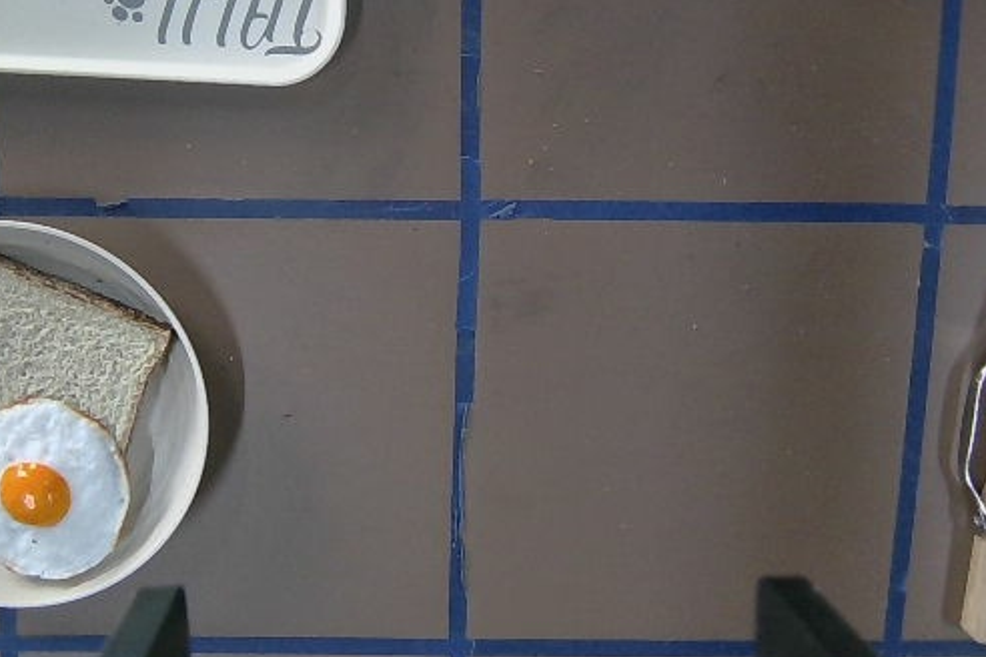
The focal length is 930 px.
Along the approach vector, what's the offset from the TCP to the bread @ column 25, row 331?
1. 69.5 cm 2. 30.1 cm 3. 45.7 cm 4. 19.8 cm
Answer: 2
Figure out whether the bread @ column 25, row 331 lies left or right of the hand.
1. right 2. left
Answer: 2
